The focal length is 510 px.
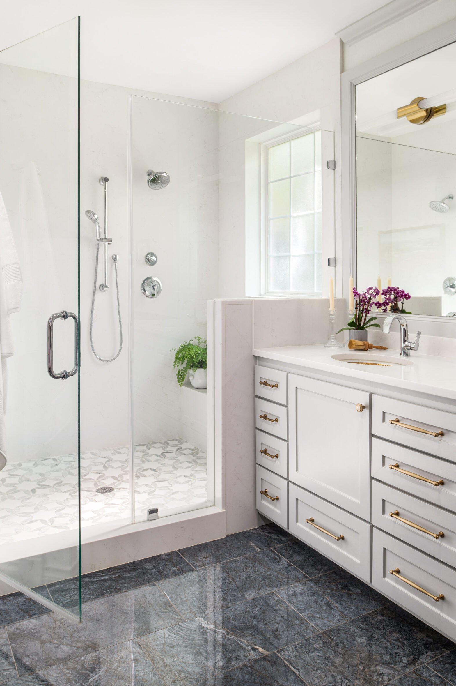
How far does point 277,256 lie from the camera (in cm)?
258

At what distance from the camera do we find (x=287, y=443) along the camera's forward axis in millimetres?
2228

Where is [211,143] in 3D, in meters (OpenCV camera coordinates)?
(-0.07, -0.90, 2.27)

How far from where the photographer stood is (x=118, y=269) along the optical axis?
2382 millimetres

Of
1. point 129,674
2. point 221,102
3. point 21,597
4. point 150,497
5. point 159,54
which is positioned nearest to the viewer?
point 129,674

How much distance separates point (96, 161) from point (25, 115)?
1685 millimetres

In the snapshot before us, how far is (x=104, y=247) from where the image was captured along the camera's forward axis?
8.37 feet

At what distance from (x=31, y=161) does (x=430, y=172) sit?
1.65 m

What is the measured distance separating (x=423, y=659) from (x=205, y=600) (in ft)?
2.43

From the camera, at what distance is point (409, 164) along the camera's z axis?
91.0 inches

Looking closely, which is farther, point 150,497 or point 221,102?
point 221,102

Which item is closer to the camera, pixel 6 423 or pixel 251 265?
pixel 6 423

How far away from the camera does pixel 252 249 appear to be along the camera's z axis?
248 centimetres

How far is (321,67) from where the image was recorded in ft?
8.93

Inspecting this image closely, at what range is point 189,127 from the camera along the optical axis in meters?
2.21

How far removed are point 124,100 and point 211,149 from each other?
1426 mm

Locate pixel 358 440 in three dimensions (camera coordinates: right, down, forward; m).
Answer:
(0.47, 0.35, 1.84)

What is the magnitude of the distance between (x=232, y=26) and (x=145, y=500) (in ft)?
7.64

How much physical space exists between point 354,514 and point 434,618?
0.41 m

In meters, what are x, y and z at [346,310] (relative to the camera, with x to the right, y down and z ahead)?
(0.63, -0.17, 2.72)

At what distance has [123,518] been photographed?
2.23m

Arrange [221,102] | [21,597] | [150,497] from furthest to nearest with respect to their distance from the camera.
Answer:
[221,102] → [150,497] → [21,597]
